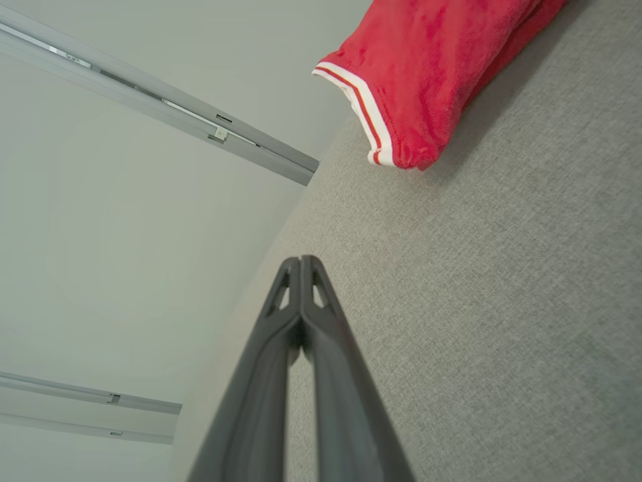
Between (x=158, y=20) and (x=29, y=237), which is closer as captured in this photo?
(x=158, y=20)

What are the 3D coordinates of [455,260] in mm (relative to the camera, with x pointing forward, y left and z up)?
(182, -71, -10)

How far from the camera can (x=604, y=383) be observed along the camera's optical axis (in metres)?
0.122

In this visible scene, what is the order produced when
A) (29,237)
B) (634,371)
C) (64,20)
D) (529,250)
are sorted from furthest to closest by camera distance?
(29,237)
(64,20)
(529,250)
(634,371)

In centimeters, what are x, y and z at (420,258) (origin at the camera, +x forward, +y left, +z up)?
(20.2, -5.9, -1.0)

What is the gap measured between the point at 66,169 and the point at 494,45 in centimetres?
56.5

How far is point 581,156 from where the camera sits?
0.145 m

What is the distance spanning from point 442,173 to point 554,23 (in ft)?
0.296

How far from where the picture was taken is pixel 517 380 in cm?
14.4

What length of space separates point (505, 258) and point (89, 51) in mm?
512

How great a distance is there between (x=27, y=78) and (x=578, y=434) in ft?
2.028

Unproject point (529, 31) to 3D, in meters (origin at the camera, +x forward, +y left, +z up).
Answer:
(0.180, -0.111, 0.111)

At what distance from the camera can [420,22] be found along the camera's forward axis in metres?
0.193

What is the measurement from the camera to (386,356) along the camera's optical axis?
20.2cm

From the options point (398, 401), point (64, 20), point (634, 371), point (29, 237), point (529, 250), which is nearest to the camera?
point (634, 371)

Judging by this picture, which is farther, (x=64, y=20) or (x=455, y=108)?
(x=64, y=20)

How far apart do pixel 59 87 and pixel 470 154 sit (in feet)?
1.677

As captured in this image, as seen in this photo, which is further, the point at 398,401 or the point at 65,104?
the point at 65,104

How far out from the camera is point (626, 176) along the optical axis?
13.1cm

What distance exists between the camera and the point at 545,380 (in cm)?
13.6

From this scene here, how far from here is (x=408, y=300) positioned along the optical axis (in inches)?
7.87

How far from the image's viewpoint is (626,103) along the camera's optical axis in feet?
0.447

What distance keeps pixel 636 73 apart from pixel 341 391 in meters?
0.171
